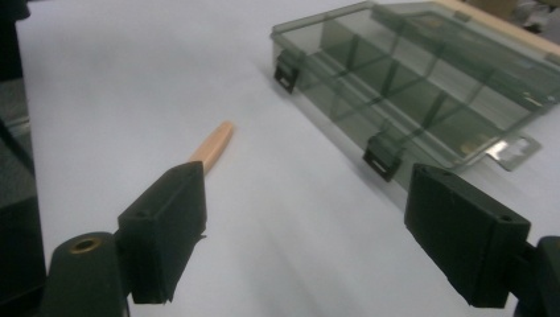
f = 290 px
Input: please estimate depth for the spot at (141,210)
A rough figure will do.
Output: about 0.07m
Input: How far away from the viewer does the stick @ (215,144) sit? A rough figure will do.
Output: about 0.22m
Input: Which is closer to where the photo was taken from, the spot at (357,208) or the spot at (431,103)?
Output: the spot at (357,208)
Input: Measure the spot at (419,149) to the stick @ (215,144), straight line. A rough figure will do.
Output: about 0.14m
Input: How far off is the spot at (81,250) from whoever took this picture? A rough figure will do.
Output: about 0.06m
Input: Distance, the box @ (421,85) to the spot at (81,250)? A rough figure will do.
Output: about 0.24m
